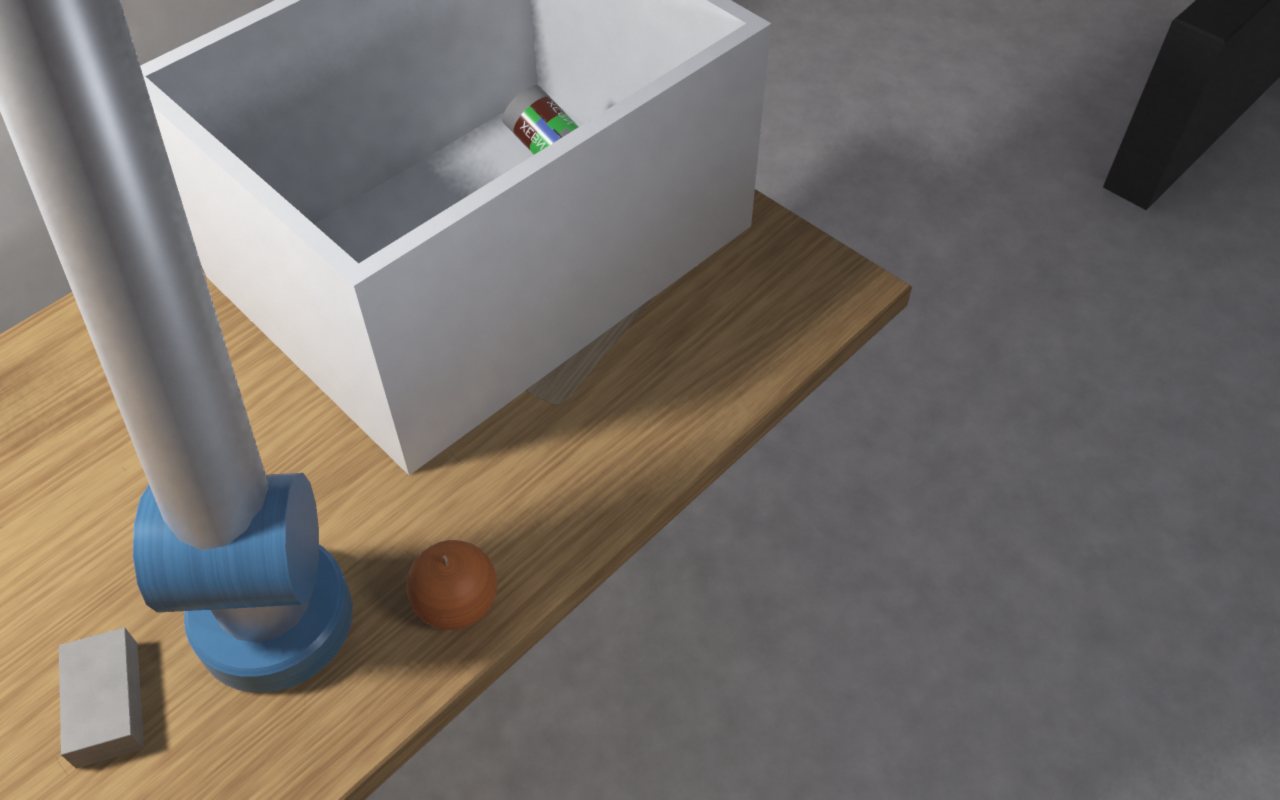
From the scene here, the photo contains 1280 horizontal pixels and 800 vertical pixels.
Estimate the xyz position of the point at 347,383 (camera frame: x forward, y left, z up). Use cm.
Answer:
(89.8, 22.6, 1.3)

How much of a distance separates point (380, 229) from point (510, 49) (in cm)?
22.5

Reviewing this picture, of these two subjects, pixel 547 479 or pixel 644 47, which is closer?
pixel 547 479

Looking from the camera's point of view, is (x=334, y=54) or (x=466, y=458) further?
(x=334, y=54)

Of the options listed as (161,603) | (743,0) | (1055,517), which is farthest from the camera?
(743,0)

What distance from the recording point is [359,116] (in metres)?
1.05

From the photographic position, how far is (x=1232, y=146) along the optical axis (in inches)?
85.35

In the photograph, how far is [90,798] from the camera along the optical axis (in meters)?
0.77

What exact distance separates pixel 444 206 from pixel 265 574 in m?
0.49

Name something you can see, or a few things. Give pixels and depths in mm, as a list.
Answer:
- block (100,698): 782 mm

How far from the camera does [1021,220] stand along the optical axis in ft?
6.73

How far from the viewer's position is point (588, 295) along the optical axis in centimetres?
95.5

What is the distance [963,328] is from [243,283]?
50.06 inches

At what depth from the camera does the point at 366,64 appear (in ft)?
3.35

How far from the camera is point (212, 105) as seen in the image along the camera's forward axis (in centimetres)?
93.3

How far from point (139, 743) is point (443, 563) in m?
0.23

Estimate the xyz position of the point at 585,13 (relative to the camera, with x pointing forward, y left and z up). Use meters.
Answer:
(1.065, 0.050, 0.354)

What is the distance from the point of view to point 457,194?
1111mm
